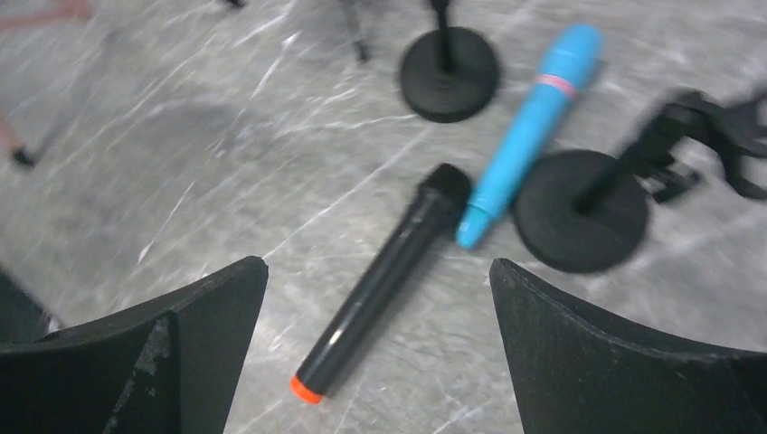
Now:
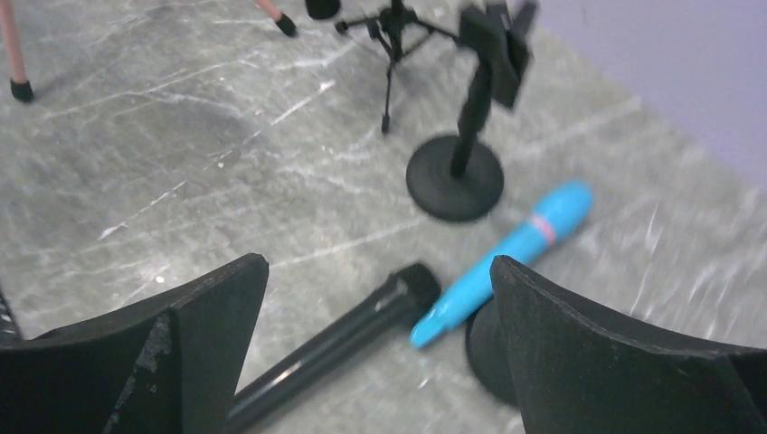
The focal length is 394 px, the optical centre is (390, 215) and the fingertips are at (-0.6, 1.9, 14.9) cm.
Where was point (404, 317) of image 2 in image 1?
[445, 224]
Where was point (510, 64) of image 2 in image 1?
out of view
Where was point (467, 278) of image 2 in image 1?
[495, 163]
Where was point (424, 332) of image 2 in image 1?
[470, 232]
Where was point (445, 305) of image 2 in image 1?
[482, 196]
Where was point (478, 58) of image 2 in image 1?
out of view
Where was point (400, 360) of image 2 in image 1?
[456, 267]
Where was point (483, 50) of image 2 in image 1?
out of view
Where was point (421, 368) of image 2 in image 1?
[480, 267]
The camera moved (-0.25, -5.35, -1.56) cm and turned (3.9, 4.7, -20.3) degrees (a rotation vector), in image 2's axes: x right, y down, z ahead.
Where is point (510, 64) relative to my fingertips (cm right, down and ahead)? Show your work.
Match in image 1: out of view, so can't triangulate
Depth ~ 23.2 cm
Right of the camera = (x - centre x) * depth / focal length = (510 - 390) * 23.2 / 394 = 7.1 cm
Down from the camera = (y - centre y) * depth / focal length = (64 - 215) * 23.2 / 394 = -8.9 cm
Offset = (right, down, depth) - fingertips = (7.1, -8.9, 23.2) - (-0.6, 1.9, 14.9) = (7.7, -10.8, 8.3) cm
Would closing now pinch that exact spot? no
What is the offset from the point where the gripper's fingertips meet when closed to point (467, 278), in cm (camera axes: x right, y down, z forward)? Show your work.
Match in image 1: (495, 163)
Lens distortion: small
Without the rotation = (495, 163) rotated by (-3.9, -4.7, 20.3) degrees = (468, 223)
Disparity in y = 223 - 278 = -55 px
Pixels from centre = 223 - 215 = 8 px
Depth = (focal length * move down - pixels from centre * move ahead) / disparity = (394 * (-5.35) - 8 * (-1.56)) / (-55) = (-2107.9 - (-12.48)) / (-55) = -2095.42 / (-55) = 38.1 cm
Right of the camera = (x - centre x) * depth / focal length = (467 - 390) * 38.1 / 394 = 7.4 cm
Down from the camera = (y - centre y) * depth / focal length = (278 - 215) * 38.1 / 394 = 6.1 cm
Offset = (right, down, depth) - fingertips = (7.4, 6.1, 38.1) - (-0.6, 1.9, 14.9) = (8.0, 4.2, 23.2) cm
Would closing now pinch that exact spot? no
